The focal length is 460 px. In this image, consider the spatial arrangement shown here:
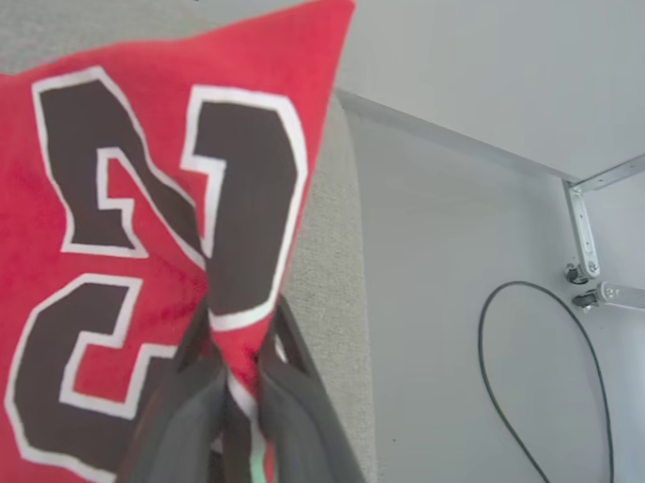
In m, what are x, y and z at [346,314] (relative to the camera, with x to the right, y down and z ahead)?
(0.015, 0.046, 0.299)

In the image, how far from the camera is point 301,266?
0.953 ft

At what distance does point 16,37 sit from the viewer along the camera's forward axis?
0.782 ft

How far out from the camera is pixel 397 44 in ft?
2.170

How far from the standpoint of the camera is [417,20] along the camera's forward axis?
0.626 meters

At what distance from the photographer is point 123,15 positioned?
288mm

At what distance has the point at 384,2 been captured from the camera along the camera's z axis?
596mm

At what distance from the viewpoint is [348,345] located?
0.290 metres

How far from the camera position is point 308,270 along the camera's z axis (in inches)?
11.57

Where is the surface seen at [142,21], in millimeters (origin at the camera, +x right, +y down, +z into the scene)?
(-117, -145, 292)

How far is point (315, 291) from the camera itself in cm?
29.0
